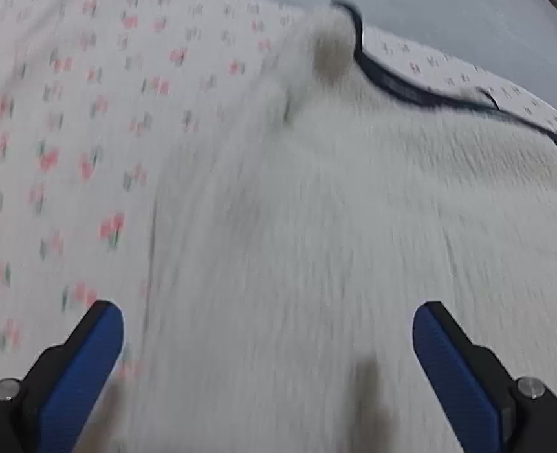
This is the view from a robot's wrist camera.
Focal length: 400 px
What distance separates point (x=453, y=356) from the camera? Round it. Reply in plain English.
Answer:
Estimated at 9 centimeters.
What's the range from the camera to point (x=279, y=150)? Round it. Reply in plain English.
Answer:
About 21 centimeters from the camera.
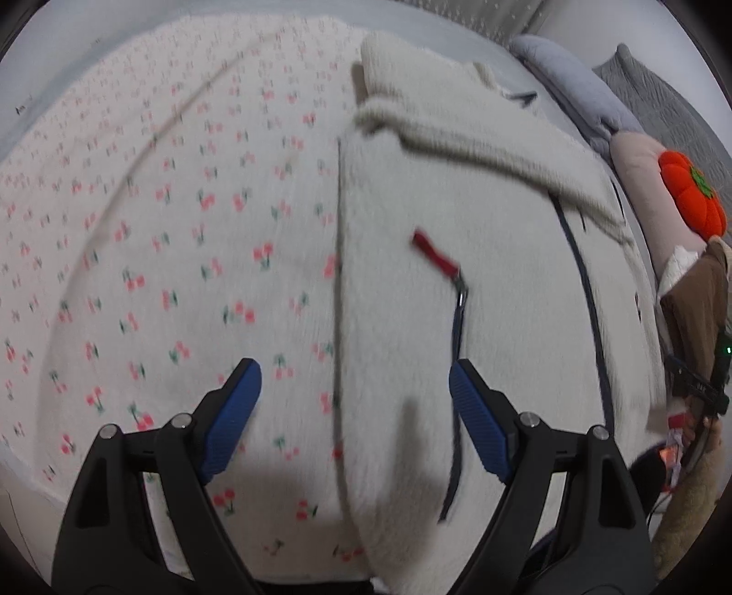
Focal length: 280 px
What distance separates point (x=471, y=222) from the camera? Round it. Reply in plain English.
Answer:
Estimated at 21 centimeters.
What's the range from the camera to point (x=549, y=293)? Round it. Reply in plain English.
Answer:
About 21 centimeters from the camera.
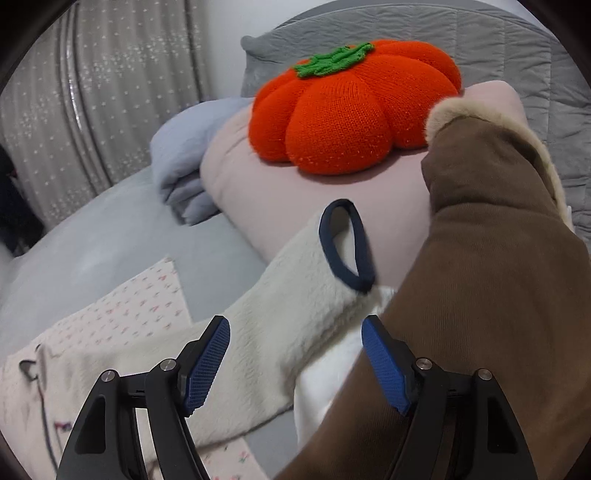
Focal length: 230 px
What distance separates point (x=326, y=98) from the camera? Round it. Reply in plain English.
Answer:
Estimated at 24 centimeters.
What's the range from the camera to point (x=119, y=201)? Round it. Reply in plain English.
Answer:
About 72 centimeters from the camera.
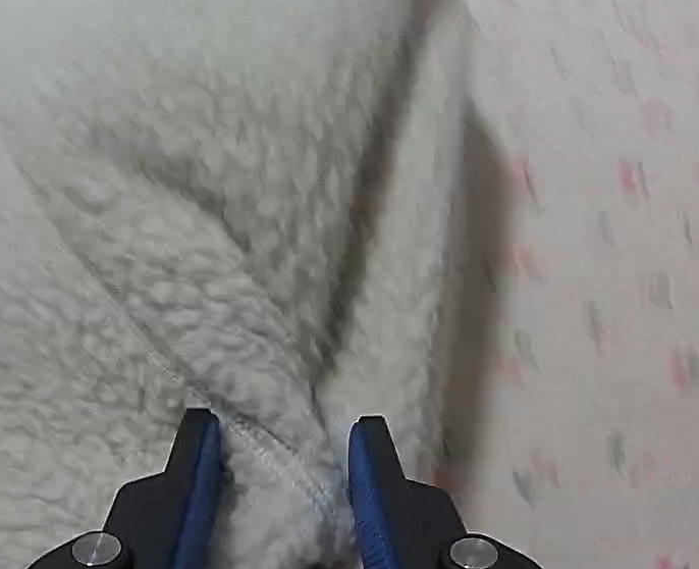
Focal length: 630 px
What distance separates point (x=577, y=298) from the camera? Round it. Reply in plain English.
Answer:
Estimated at 20 centimeters.
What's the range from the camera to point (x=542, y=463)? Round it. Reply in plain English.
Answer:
About 17 centimeters from the camera.
